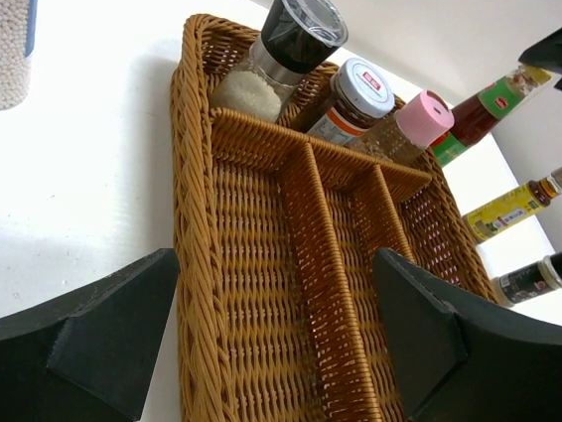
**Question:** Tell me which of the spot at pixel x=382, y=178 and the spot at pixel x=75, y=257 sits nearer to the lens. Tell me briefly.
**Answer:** The spot at pixel x=75, y=257 is in front.

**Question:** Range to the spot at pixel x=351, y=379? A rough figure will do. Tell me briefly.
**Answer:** Its depth is about 25cm.

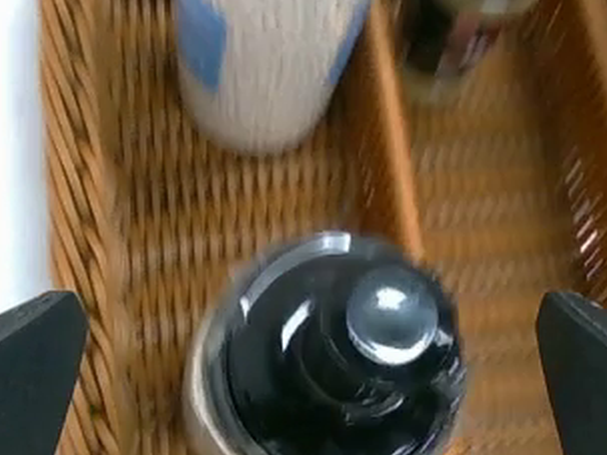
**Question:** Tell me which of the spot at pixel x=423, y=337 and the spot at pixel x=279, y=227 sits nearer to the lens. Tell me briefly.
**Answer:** The spot at pixel x=423, y=337 is in front.

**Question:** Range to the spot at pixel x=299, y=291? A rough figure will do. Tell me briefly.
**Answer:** Its depth is about 15cm.

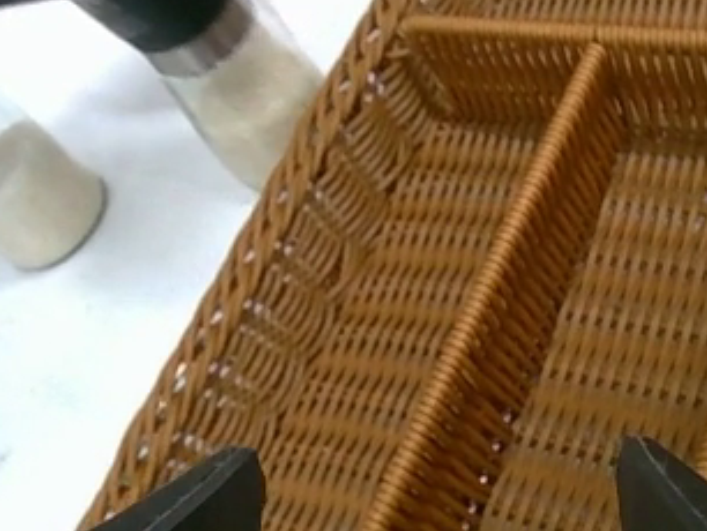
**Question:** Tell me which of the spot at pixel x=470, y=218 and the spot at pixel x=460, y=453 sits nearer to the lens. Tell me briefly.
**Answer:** The spot at pixel x=460, y=453 is in front.

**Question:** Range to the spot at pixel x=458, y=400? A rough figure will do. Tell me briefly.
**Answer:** Its depth is about 28cm.

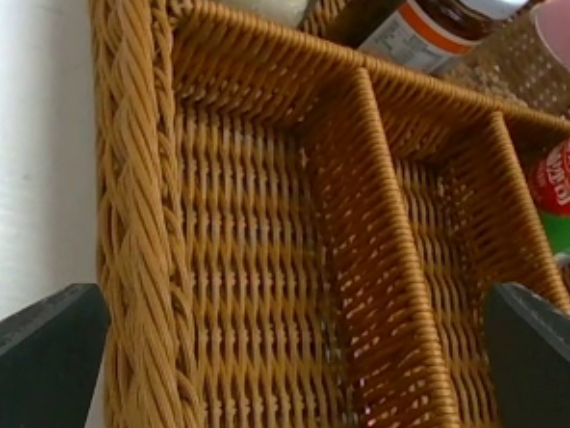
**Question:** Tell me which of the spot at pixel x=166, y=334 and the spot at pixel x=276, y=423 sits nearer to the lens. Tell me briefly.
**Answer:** The spot at pixel x=166, y=334 is in front.

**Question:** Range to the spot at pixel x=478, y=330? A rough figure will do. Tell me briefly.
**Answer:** Its depth is about 36cm.

